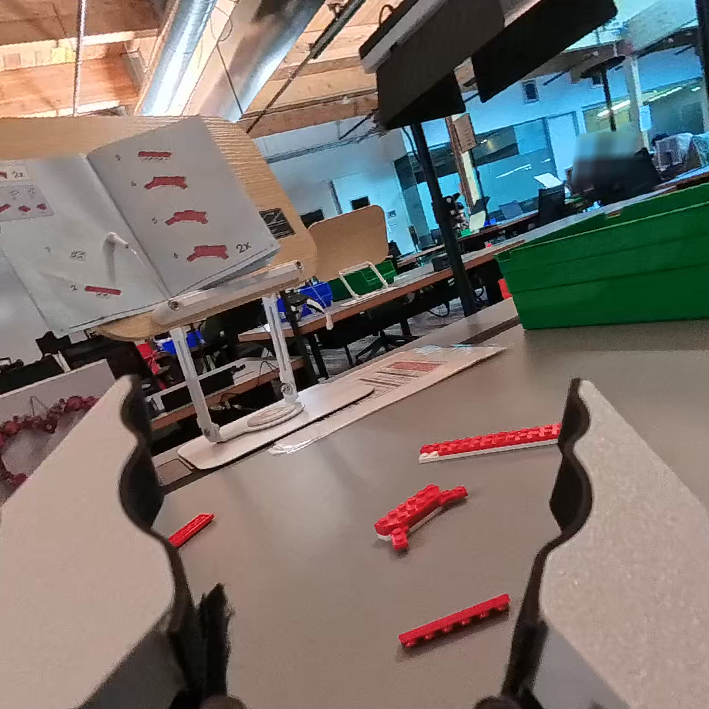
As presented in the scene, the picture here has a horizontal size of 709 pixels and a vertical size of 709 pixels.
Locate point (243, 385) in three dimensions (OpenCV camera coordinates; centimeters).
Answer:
(-38.5, 12.6, 183.0)

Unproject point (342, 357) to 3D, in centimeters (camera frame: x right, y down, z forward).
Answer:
(-11.4, 8.0, 501.2)

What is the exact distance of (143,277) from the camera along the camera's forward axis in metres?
0.54

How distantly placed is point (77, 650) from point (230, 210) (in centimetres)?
56.6

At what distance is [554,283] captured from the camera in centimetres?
62.0

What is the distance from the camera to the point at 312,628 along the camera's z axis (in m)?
0.23

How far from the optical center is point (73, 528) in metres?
0.08

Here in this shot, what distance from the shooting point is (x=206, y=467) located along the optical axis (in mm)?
541

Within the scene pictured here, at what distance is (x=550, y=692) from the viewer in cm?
6.5

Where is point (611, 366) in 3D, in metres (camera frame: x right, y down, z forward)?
(0.219, 0.015, 0.454)

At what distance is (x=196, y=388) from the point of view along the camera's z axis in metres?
0.59

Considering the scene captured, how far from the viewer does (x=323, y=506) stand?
365 millimetres

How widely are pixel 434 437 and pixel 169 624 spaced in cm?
37.7

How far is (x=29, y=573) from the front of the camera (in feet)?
0.24

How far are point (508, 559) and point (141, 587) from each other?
208 mm
